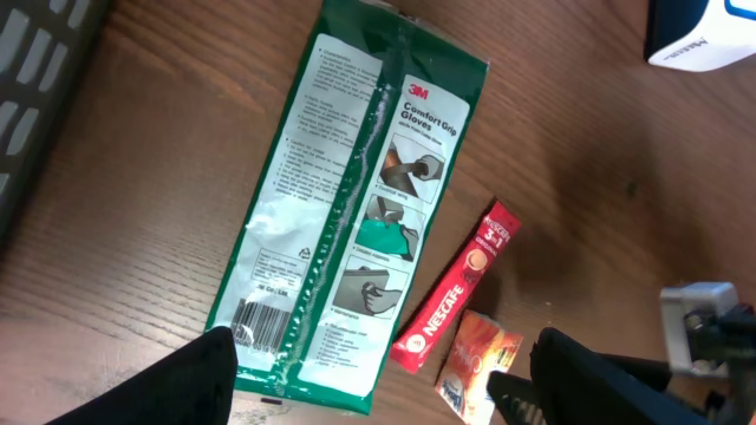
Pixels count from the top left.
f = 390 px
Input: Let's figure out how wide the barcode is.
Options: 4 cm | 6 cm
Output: 4 cm
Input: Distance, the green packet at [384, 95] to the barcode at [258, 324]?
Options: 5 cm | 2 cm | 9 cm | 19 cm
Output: 19 cm
